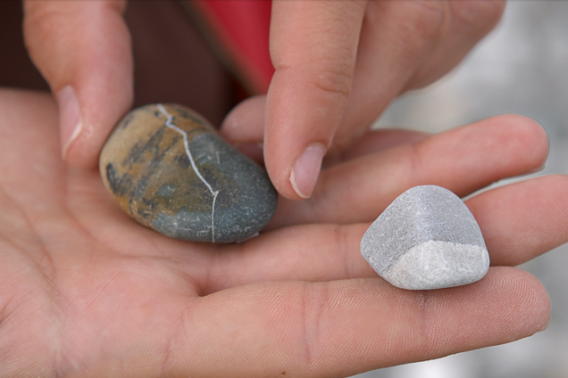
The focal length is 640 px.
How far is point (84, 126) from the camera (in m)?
0.187
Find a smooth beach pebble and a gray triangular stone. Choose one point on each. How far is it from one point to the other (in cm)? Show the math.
Smooth beach pebble: pixel (185, 176), depth ≈ 17.3 cm
Gray triangular stone: pixel (426, 241), depth ≈ 14.6 cm
Gap in the image plane ≈ 6.2 cm
Depth gap = 17.3 − 14.6 = 2.7 cm
Straight-line distance = √(gap in the image plane² + depth gap²) = √(6.2² + 2.7²) = 6.8 cm
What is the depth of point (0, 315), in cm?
14.9
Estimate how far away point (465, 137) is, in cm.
17.8
